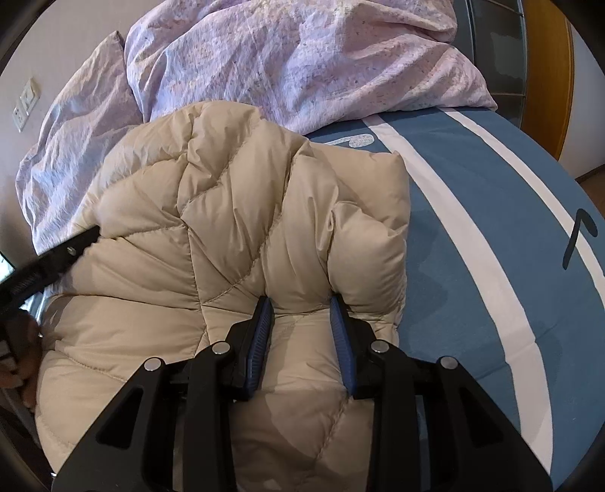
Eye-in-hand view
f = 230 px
[request] Does point 247,154 lie farther from the camera than point 474,139?
[reply] no
[request] How far into the scene is point 428,140, counting from the camera? Report lengths in cm.
[reply] 21.9
[request] dist point 355,124 to point 247,154? Report lengths in cm.
[reply] 23.3
[request] What distance is point 367,57 from the camera at? Report lengths in cm.
[reply] 20.5
[request] What distance separates point 355,124 from the camera? Report lengths in cm.
[reply] 27.7
